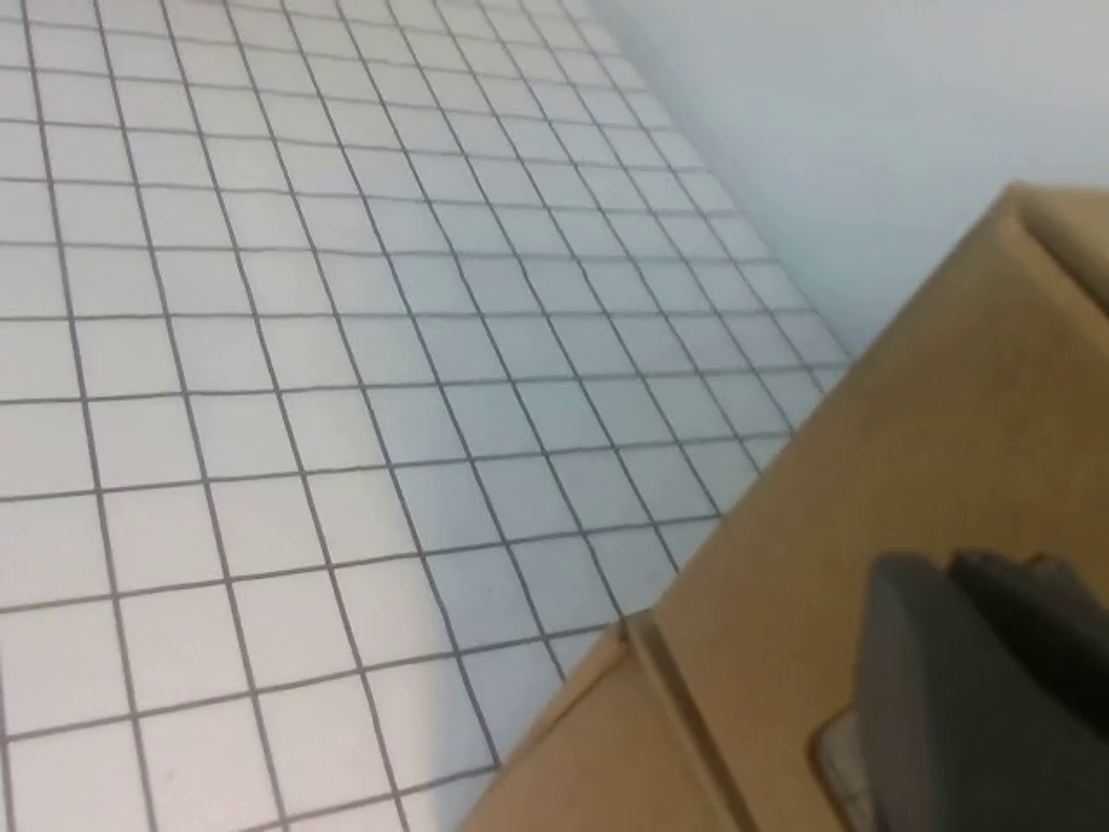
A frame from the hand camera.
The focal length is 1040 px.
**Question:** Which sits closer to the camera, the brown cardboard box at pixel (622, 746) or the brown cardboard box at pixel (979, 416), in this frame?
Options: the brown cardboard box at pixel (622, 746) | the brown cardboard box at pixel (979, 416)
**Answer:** the brown cardboard box at pixel (979, 416)

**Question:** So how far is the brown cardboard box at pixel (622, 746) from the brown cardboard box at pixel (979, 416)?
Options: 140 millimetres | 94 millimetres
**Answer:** 140 millimetres

